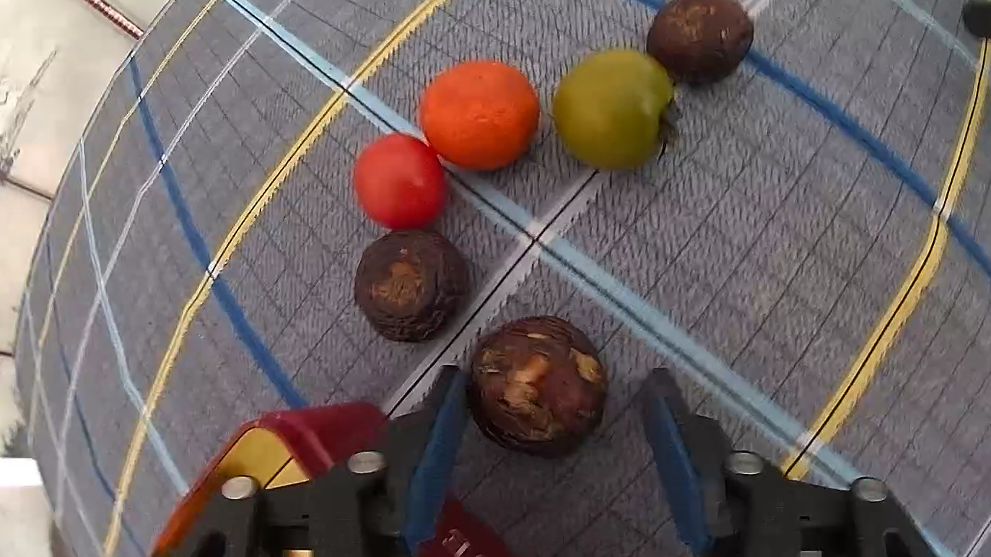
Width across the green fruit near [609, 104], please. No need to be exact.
3cm
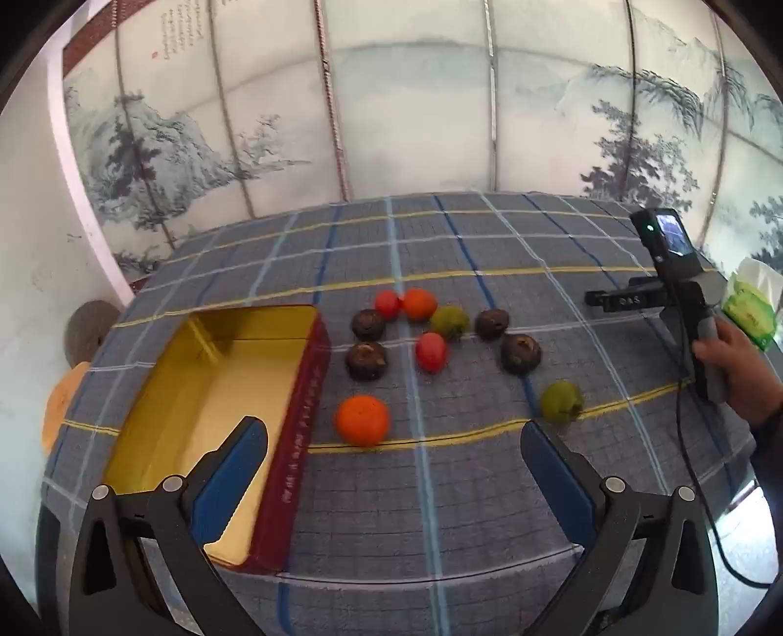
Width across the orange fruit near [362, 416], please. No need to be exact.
4cm
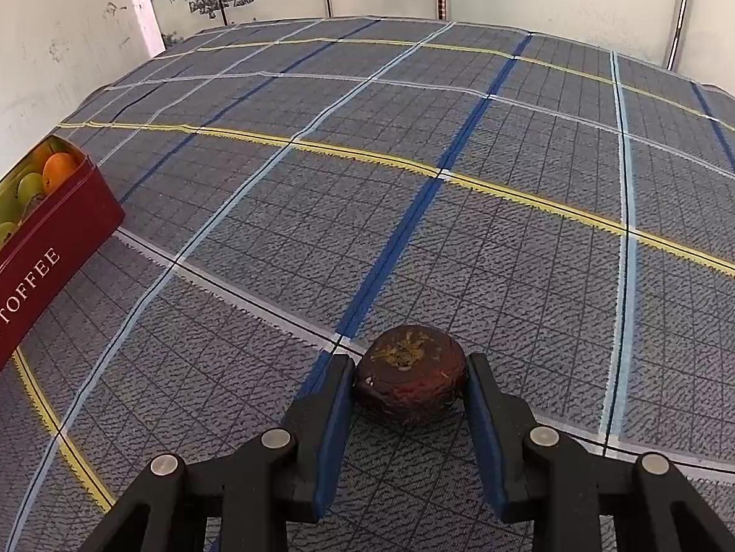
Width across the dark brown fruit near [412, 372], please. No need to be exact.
3cm
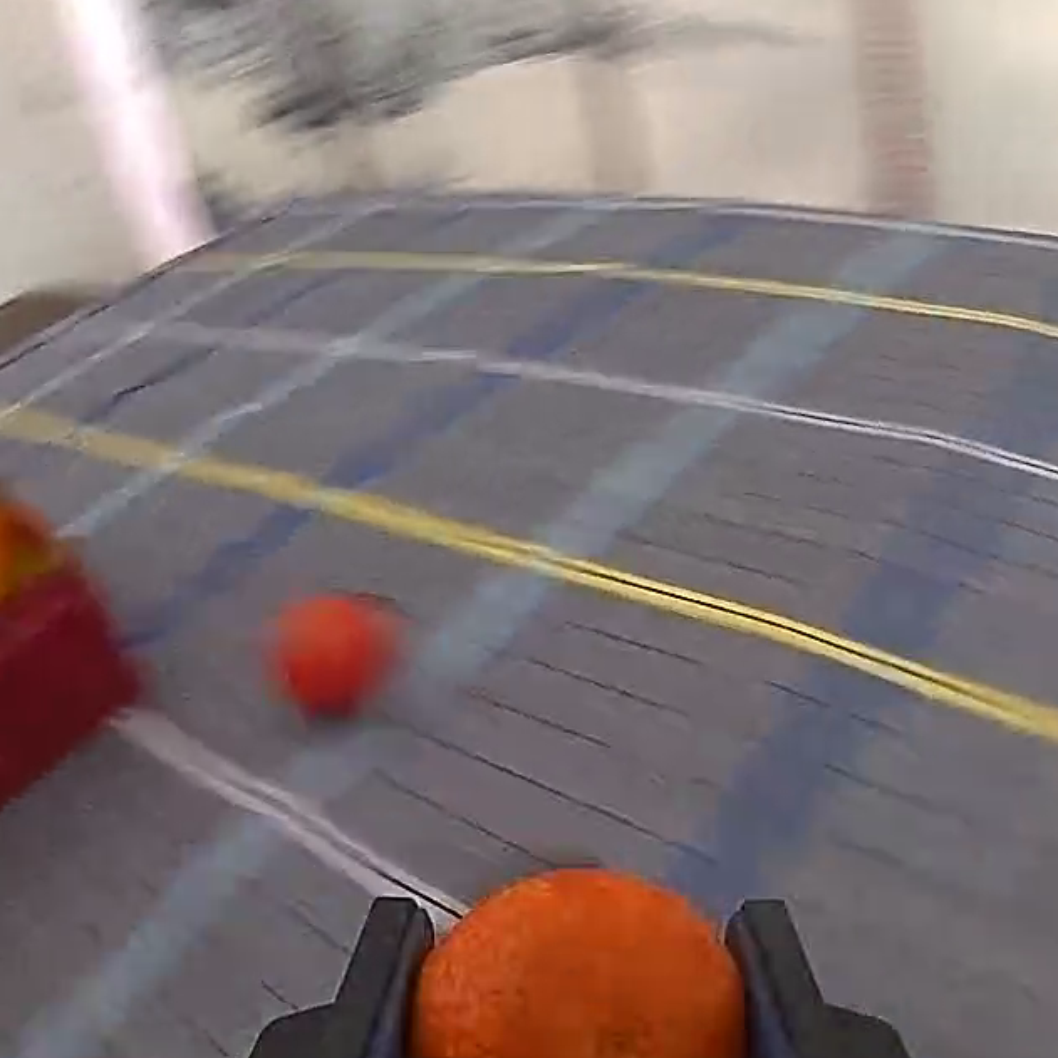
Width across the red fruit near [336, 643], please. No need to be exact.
3cm
